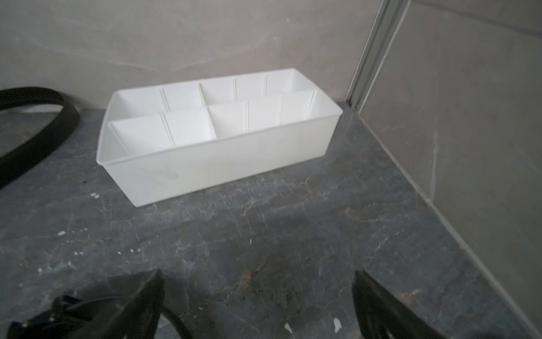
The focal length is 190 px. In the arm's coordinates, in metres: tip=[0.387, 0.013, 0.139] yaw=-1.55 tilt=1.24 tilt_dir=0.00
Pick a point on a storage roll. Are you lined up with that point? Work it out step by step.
Storage roll: at (69, 120)
Where the gripper would land if lowered vertically: (258, 321)
Offset right in the picture ≈ -0.335 m
Offset up in the picture ≈ 0.255 m
Picture right, in the arm's axes = (cos(yaw), sin(yaw)) = (cos(-1.55), sin(-1.55)) = (0.021, -1.000)
Picture up, in the arm's axes = (-sin(yaw), cos(yaw)) = (1.000, 0.021)
Move = offset right × picture right + offset up × picture up = -0.335 × (0.021, -1.000) + 0.255 × (1.000, 0.021) = (0.248, 0.340) m
Target = tip + move = (0.387, 0.013) + (0.248, 0.340) = (0.635, 0.353) m
Length of the move = √(0.248² + 0.340²) = 0.421 m
Lined up (within 0.02 m)? 0.421 ≥ 0.02, so no
